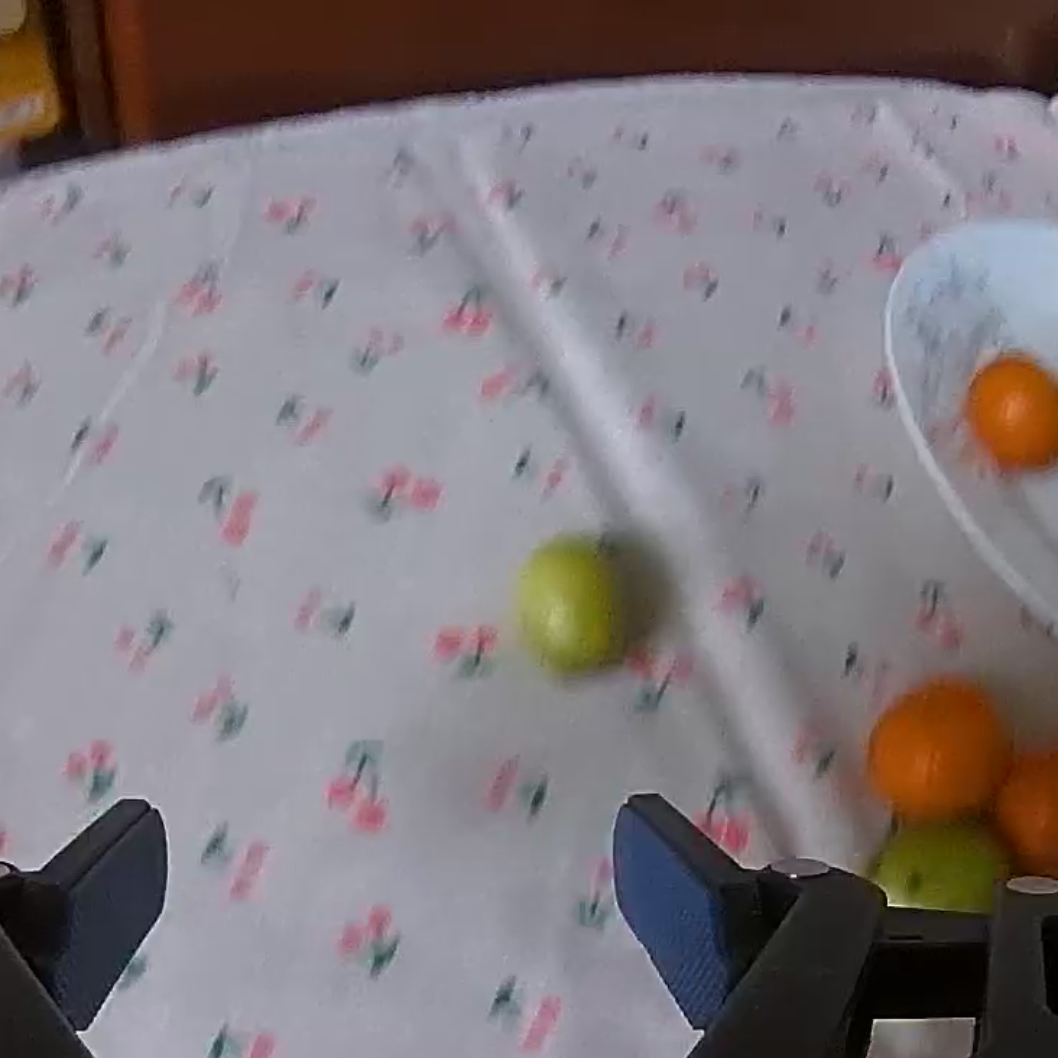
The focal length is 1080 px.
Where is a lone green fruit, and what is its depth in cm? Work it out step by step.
Location: (570, 603)
Edges: (562, 537), (579, 673)
Size in pixels = sqrt((579 - 562)^2 + (673 - 537)^2) = 137 px
True size: about 3.0 cm
Distance from the camera = focal length * true size / size in pixels = 1080 * 3.0 / 137 = 23.6 cm
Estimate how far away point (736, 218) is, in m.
0.338
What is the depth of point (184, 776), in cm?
22.2
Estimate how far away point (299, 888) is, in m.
0.210
